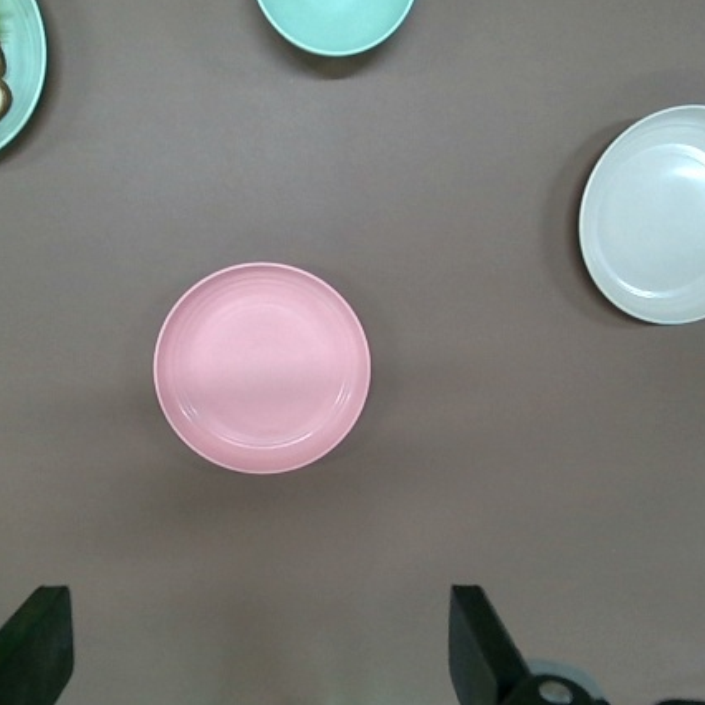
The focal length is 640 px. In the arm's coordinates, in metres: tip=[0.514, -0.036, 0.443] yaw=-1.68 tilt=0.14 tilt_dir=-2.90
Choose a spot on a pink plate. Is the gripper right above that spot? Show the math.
Pink plate: pixel (262, 369)
Where the gripper would land: (268, 319)
Gap right in the image ≈ -0.007 m
Gap up in the image ≈ -0.048 m
Image right, in the arm's axes = (cos(yaw), sin(yaw)) = (cos(-1.68), sin(-1.68)) = (-0.109, -0.994)
Image up, in the arm's axes = (-sin(yaw), cos(yaw)) = (0.994, -0.109)
Move = gap right · image right + gap up · image up = -0.007 · (-0.109, -0.994) + (-0.048) · (0.994, -0.109) = (-0.047, 0.012) m
New position = tip + move = (0.514, -0.036) + (-0.047, 0.012) = (0.467, -0.024) m
Length of the move = √((-0.047)² + 0.012²) = 0.049 m
Lined up (within 0.02 m)? 0.049 ≥ 0.02, so no
